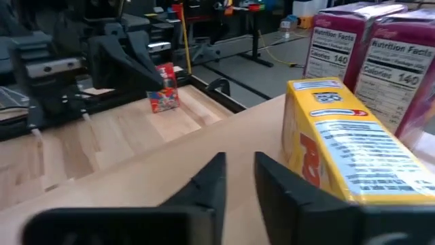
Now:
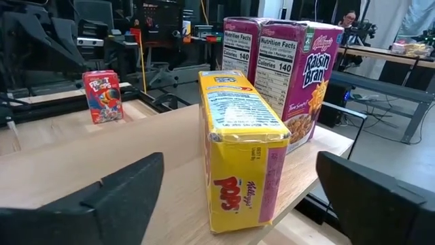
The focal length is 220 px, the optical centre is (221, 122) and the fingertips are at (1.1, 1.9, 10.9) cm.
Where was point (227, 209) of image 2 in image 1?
out of view
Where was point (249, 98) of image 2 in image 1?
[372, 132]
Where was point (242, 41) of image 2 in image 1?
[340, 41]
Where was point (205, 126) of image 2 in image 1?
[328, 176]
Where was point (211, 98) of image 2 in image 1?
[323, 133]
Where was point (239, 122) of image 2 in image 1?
[380, 183]
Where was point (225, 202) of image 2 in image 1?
out of view
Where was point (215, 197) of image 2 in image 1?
out of view
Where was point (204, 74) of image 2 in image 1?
[297, 87]
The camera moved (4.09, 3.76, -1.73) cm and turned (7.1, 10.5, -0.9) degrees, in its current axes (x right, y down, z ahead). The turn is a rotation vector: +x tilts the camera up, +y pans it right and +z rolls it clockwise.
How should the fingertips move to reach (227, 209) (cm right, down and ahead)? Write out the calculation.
In image 1: out of view, so can't triangulate
Depth by eye ≈ 12.5 cm
Right of the camera = (x - centre x) × depth / focal length = (227 - 221) × 12.5 / 220 = 0.3 cm
Down from the camera = (y - centre y) × depth / focal length = (209 - 122) × 12.5 / 220 = 4.9 cm
From the fingertips = (right, down, depth) - fingertips = (0.3, 4.9, 12.5) - (1.1, 1.9, 10.9) = (-0.8, 3.0, 1.6) cm
Would the fingertips close on that exact spot? no
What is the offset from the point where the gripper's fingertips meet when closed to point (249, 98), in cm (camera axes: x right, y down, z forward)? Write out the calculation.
In image 1: (372, 132)
Lens distortion: small
Without the rotation = (372, 132) rotated by (-7.1, -10.5, 0.9) degrees = (320, 159)
Parallax in x = 320 - 249 = 71 px
Pixels from centre = 320 - 221 = 99 px
Depth = (focal length × move right - pixels from centre × move ahead) / parallax = (220 × 4.09 - 99 × (-1.73)) / 71 = (899.8 - (-171.27)) / 71 = 1071.07 / 71 = 15.1 cm
Right of the camera = (x - centre x) × depth / focal length = (249 - 221) × 15.1 / 220 = 1.9 cm
Down from the camera = (y - centre y) × depth / focal length = (98 - 122) × 15.1 / 220 = -1.6 cm
From the fingertips = (right, down, depth) - fingertips = (1.9, -1.6, 15.1) - (1.1, 1.9, 10.9) = (0.8, -3.5, 4.2) cm
Would the fingertips close on that exact spot? no
